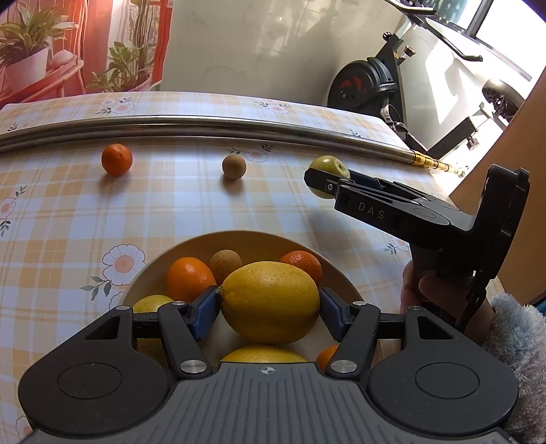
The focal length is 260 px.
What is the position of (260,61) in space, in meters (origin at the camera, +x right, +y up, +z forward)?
(-0.041, 0.935, 1.188)

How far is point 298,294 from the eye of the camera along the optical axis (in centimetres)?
12.8

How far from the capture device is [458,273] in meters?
0.146

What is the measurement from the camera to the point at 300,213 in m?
0.279

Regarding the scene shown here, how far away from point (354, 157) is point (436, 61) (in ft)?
3.816

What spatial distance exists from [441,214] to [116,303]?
0.253 metres

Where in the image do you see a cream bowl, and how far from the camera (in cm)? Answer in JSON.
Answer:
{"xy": [152, 264], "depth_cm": 16.7}

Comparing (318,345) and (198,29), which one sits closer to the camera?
(318,345)

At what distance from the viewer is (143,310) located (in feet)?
0.425

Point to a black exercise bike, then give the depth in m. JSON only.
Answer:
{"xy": [369, 81], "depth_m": 1.020}

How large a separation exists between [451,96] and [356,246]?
1.198 meters

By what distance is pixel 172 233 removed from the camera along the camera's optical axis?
220 mm

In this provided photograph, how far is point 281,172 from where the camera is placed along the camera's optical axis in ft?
1.027

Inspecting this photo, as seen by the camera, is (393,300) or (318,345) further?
(393,300)

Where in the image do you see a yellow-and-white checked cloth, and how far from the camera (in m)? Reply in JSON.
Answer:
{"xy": [170, 212], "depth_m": 0.232}

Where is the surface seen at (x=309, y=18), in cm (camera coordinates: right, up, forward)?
(22.4, 115.3, 101.3)

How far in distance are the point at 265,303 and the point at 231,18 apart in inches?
54.00

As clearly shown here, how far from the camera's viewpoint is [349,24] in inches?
41.82

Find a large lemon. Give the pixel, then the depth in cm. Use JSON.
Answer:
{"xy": [269, 302], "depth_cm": 12.5}

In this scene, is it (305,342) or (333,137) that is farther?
(333,137)

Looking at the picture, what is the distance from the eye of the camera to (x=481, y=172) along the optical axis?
39.0 centimetres
